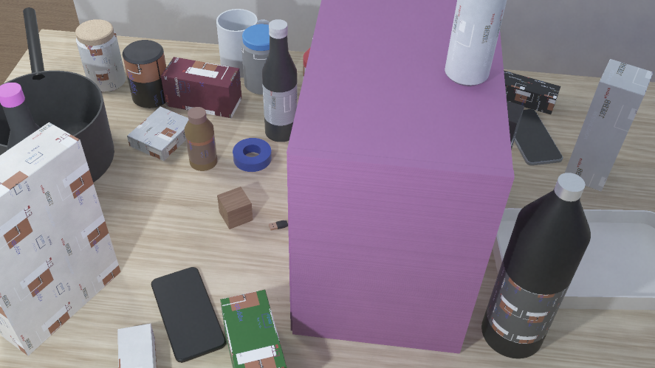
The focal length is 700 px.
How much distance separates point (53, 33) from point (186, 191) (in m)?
0.572

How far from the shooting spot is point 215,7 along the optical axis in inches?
64.83

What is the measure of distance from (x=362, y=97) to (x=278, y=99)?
0.413m

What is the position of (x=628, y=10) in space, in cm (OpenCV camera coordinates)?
(65.8, -37.9, 153.5)

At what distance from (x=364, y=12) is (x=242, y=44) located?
429mm

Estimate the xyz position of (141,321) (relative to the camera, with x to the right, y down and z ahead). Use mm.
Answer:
(-268, 198, 1012)

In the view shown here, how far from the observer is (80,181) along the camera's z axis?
90.7cm

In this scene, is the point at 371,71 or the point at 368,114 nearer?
the point at 368,114

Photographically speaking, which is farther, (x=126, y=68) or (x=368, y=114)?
(x=126, y=68)

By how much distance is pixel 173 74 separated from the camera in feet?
4.243

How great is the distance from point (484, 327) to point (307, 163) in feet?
1.358

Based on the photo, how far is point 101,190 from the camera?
1.187 metres

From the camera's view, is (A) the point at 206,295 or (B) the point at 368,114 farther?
(A) the point at 206,295

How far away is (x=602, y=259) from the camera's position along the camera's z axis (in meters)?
1.109

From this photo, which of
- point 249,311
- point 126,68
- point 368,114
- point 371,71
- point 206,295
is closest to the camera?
point 368,114

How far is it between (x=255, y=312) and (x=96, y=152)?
0.438 m

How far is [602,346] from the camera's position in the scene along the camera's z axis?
1002mm

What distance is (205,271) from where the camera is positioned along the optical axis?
107.6cm

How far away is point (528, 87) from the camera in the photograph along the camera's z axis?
4.420ft

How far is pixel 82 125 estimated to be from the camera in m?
1.294

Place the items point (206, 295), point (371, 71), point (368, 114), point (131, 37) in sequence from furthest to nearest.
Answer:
point (131, 37), point (206, 295), point (371, 71), point (368, 114)

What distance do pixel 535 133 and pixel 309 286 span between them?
61.0 centimetres

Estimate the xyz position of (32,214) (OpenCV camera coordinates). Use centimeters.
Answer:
(-36.1, 3.7, 85.8)
